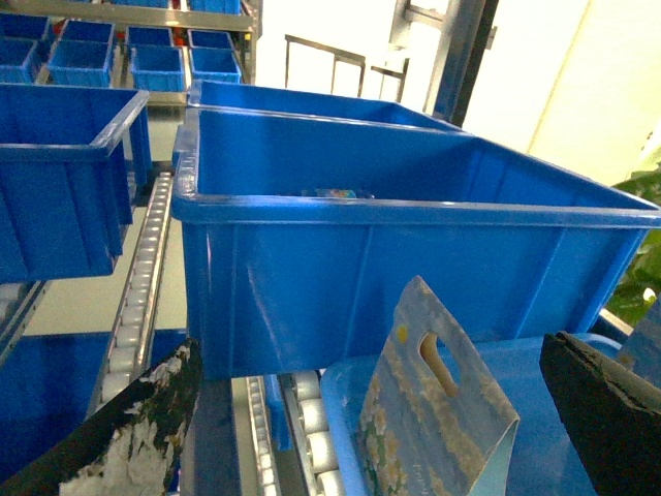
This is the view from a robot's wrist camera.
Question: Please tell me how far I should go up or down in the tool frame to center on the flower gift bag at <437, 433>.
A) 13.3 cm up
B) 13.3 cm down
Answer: B

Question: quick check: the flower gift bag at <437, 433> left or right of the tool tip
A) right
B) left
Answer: A

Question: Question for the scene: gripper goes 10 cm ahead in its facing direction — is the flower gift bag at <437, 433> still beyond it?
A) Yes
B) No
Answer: B

